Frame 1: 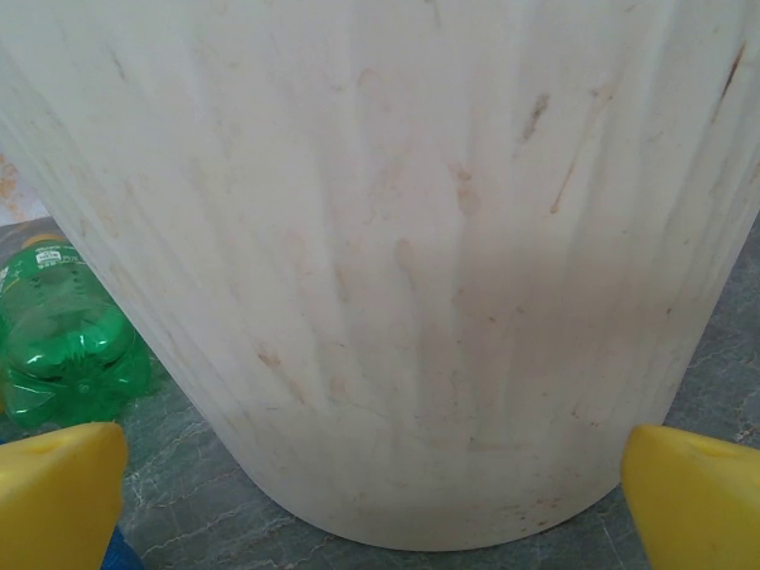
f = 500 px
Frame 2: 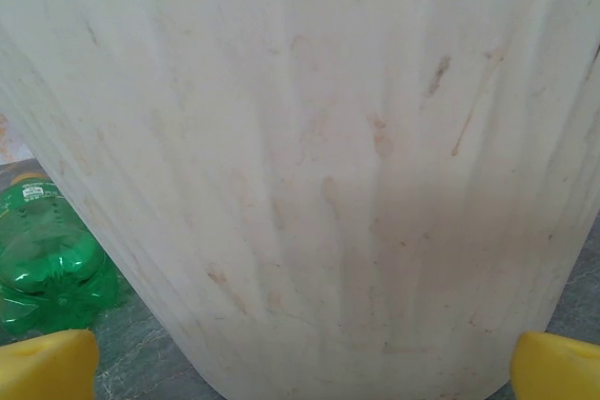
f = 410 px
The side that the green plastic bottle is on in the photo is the left.
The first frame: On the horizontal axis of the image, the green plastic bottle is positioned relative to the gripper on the left.
